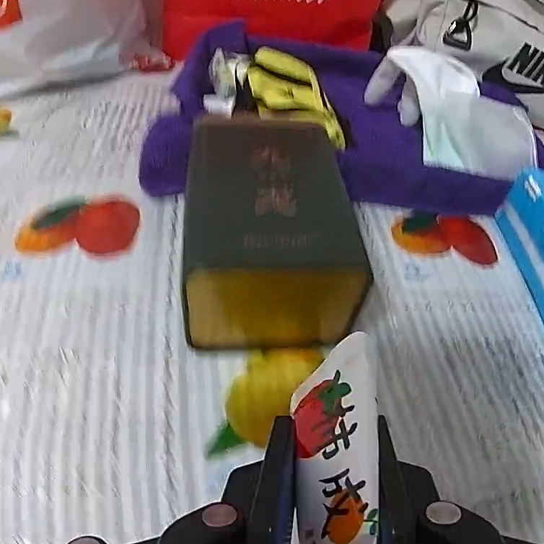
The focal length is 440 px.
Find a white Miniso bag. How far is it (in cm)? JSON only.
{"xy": [24, 22], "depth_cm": 23.5}
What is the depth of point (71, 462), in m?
0.163
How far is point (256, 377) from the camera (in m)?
0.211
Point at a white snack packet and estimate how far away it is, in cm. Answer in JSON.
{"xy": [332, 407], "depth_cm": 10.5}
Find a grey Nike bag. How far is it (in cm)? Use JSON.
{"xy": [444, 3], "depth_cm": 39.5}
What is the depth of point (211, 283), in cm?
17.2
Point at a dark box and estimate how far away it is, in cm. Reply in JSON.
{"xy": [276, 270], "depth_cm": 17.2}
